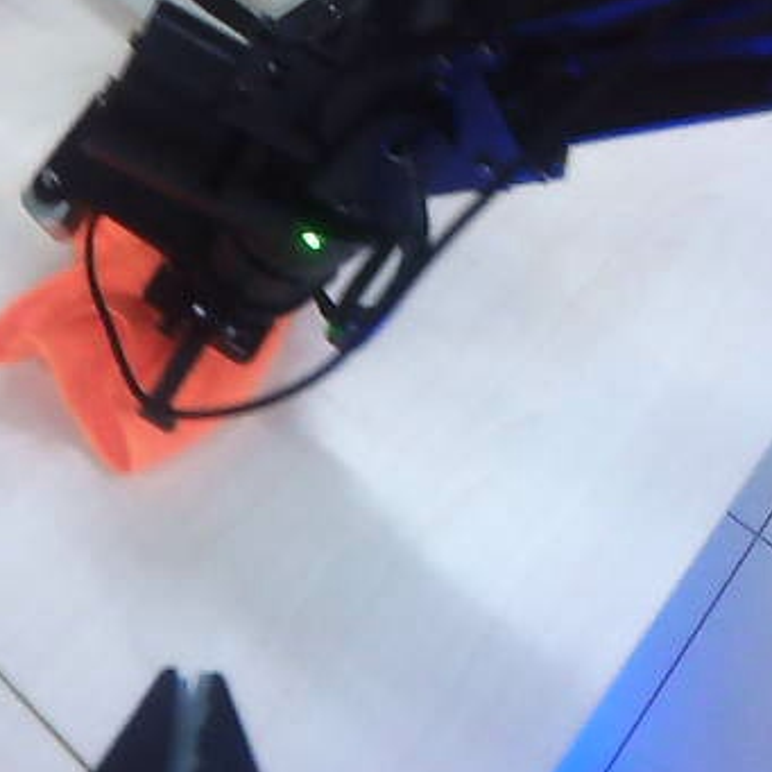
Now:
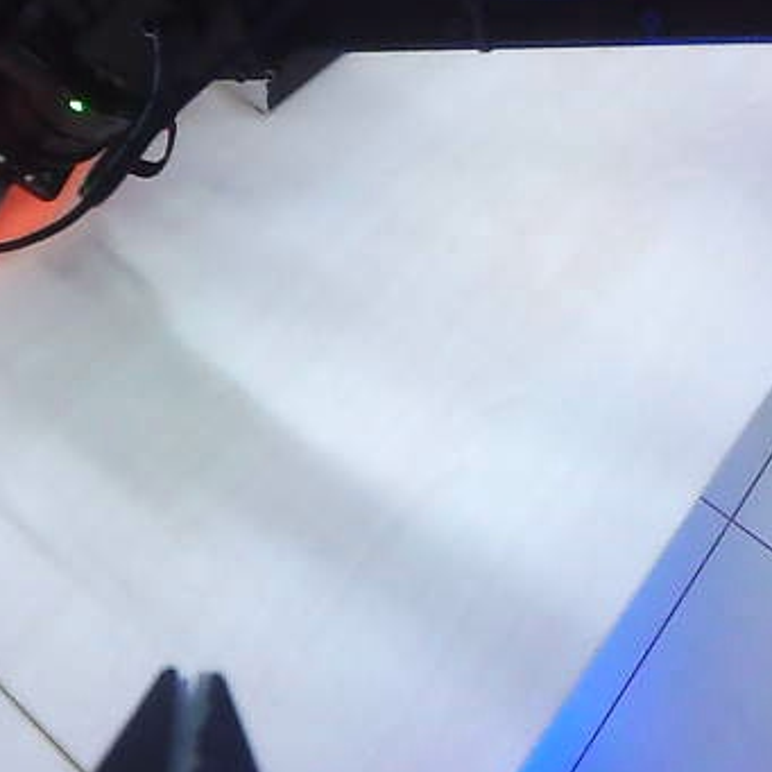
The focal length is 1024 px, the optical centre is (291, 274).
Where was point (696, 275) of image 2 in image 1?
[720, 291]
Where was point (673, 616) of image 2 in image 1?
[698, 634]
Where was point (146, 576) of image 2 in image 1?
[167, 591]
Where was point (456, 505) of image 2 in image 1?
[477, 523]
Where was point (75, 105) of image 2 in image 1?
moved
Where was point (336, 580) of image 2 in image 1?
[356, 597]
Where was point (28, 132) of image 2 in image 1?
moved
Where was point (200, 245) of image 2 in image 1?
hidden
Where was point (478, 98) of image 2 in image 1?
hidden
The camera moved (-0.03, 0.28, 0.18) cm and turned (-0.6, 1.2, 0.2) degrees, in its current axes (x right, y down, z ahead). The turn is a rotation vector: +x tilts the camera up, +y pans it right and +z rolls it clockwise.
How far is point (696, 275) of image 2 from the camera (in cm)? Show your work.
Same point in image 1: (720, 291)
Lens distortion: small
Corrected for the turn = (720, 291) rotated by (0.6, -1.2, -0.2) degrees = (695, 279)
Disparity in y = 279 − 275 = 4 px, too small to triangulate
Depth by eye ≈ 59.1 cm
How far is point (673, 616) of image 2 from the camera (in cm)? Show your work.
Same point in image 1: (698, 634)
Lens distortion: small
Corrected for the turn = (698, 634) rotated by (0.6, -1.2, -0.2) degrees = (673, 618)
Disparity in y = 618 − 616 = 2 px, too small to triangulate
Depth by eye ≈ 125.4 cm
